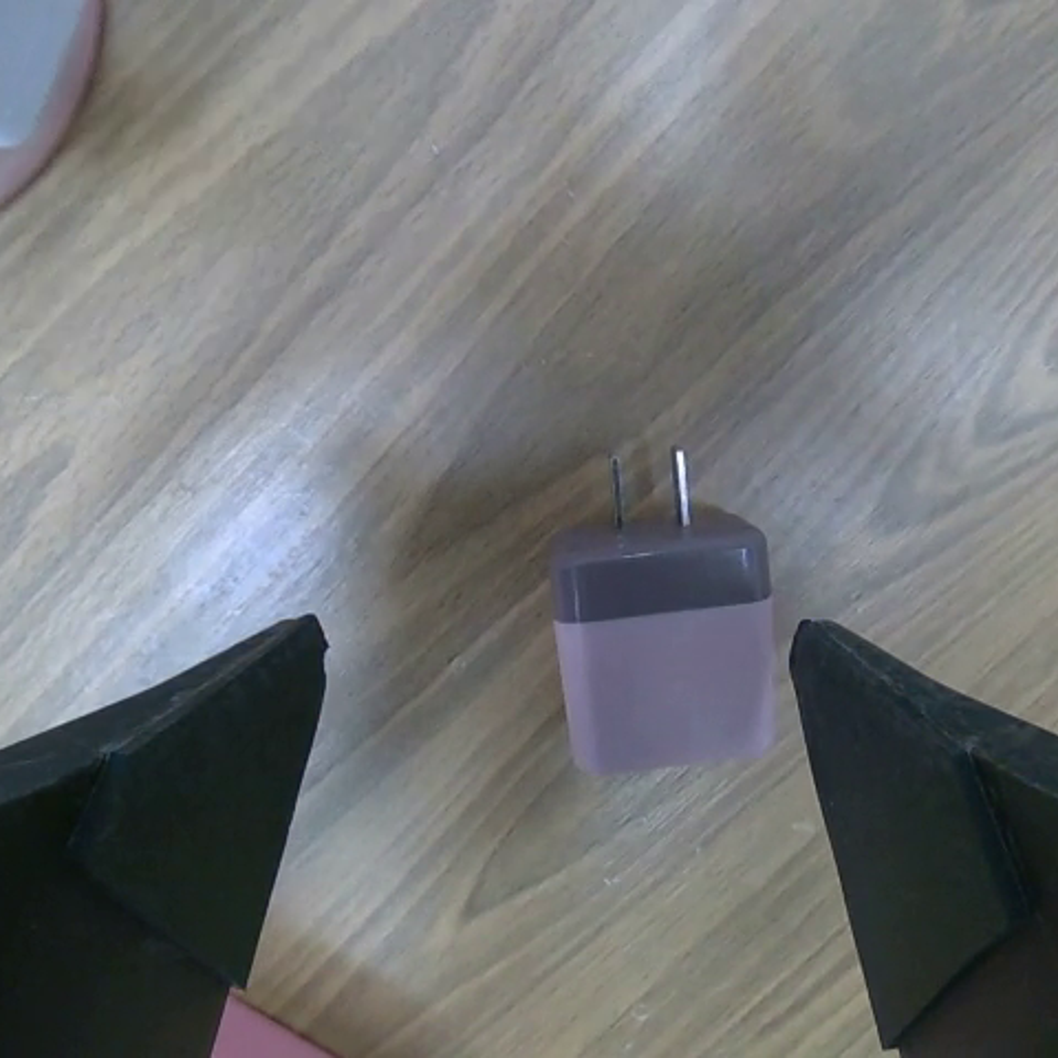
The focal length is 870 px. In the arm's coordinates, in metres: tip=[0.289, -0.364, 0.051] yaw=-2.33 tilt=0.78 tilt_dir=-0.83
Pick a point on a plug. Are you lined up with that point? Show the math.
Plug: at (662, 605)
Going straight down, the gripper lands at: (557, 624)
Error right in the picture ≈ 0.019 m
Error up in the picture ≈ 0.003 m
Picture right, in the arm's axes = (cos(yaw), sin(yaw)) = (cos(-2.33), sin(-2.33)) = (-0.688, -0.725)
Picture up, in the arm's axes = (-sin(yaw), cos(yaw)) = (0.725, -0.688)
Move = error right × picture right + error up × picture up = 0.019 × (-0.688, -0.725) + 0.003 × (0.725, -0.688) = (-0.011, -0.016) m
New position = tip + move = (0.289, -0.364) + (-0.011, -0.016) = (0.278, -0.380) m
Distance to move = √((-0.011)² + (-0.016)²) = 0.019 m
Lined up (within 0.02 m)? 0.019 < 0.02, so yes
